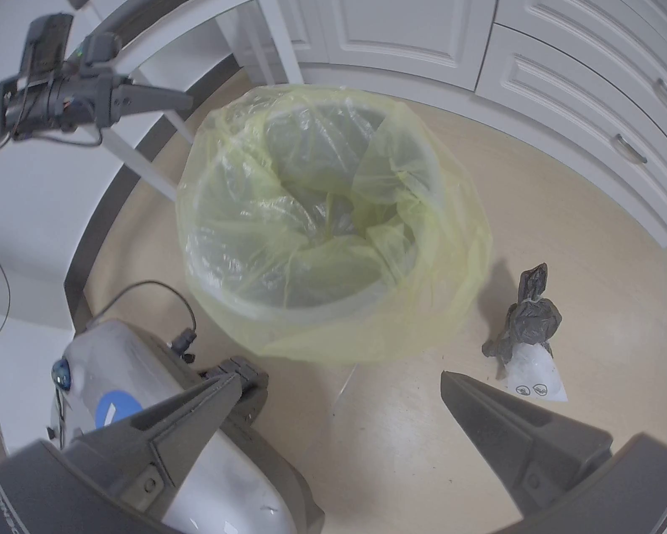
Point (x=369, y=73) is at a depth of 0.475 m.
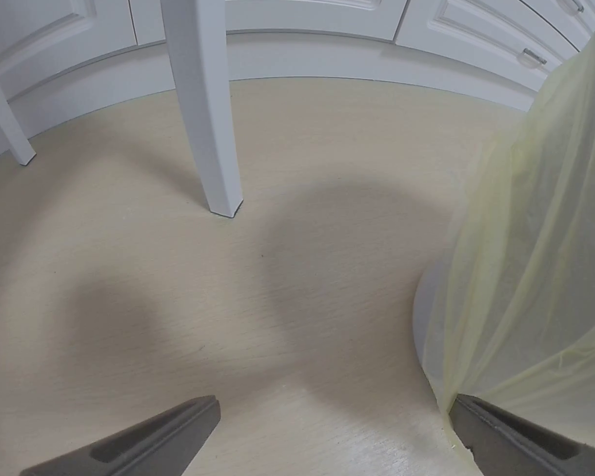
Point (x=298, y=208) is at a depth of 0.258 m.
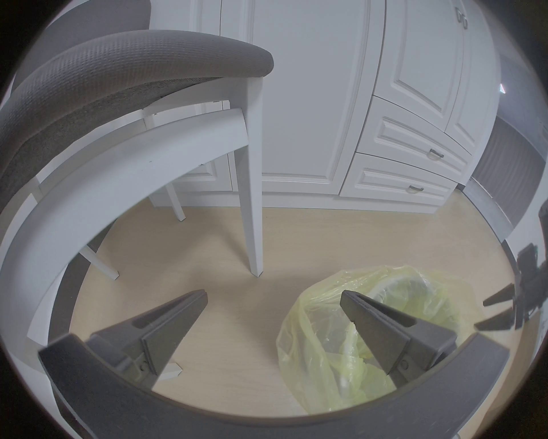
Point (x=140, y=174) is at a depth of 0.067 m.
